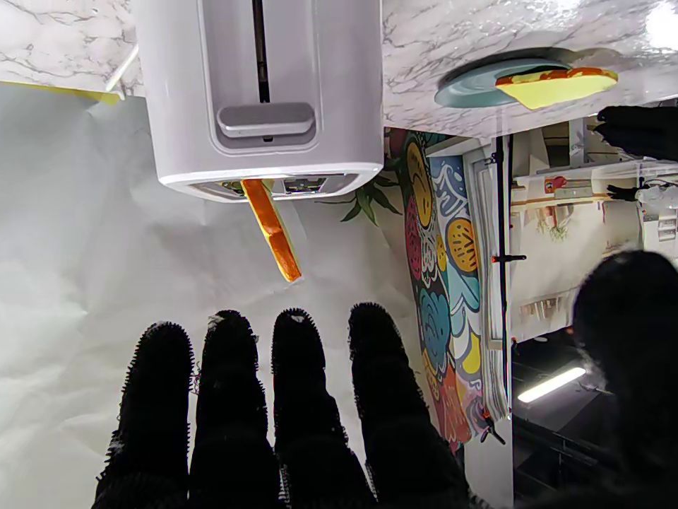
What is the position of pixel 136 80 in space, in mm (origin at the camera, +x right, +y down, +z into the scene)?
(-255, -219, 475)

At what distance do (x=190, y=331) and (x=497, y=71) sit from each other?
74.3cm

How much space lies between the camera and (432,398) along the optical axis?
1.200 meters

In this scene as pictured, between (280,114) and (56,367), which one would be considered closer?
(280,114)

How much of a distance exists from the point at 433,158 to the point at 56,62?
1.128m

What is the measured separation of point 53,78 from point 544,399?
497.1 centimetres

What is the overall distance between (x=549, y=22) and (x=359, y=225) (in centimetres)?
72.3

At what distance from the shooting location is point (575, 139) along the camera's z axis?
2236 mm

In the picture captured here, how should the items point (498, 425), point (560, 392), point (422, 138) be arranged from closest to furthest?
point (422, 138)
point (498, 425)
point (560, 392)

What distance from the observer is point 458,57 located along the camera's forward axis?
1.625 feet

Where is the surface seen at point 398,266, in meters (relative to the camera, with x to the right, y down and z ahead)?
(0.179, 0.036, 1.178)

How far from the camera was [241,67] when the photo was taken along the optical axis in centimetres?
19.0

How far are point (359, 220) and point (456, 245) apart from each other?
1.345 ft

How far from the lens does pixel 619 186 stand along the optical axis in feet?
8.862

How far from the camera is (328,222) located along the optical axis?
1.049 m

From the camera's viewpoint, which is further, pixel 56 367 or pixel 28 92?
pixel 56 367

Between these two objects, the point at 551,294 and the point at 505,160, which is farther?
the point at 551,294

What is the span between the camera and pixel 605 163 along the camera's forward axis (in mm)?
2214

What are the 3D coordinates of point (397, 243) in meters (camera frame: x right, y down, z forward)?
(0.176, -0.032, 1.186)

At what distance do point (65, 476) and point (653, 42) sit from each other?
3.723 ft

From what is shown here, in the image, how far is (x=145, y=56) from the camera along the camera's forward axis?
0.638 ft

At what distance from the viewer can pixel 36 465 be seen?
26.20 inches

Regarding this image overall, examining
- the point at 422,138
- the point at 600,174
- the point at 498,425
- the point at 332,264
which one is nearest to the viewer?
the point at 332,264
